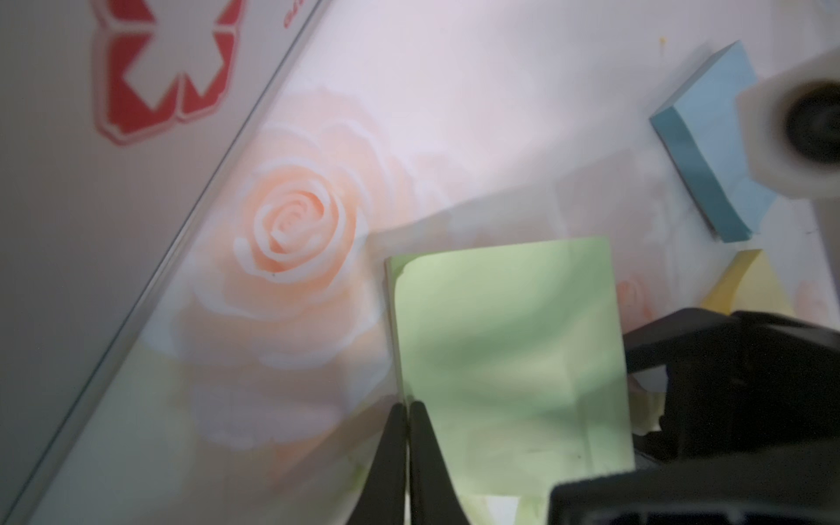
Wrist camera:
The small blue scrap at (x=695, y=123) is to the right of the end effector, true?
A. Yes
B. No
A.

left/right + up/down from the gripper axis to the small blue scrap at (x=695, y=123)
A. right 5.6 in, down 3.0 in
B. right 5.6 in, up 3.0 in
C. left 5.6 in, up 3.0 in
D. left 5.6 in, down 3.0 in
B.

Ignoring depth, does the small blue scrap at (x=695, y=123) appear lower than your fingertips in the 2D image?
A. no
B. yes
A.

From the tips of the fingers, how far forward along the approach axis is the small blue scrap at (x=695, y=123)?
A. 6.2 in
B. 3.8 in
B.

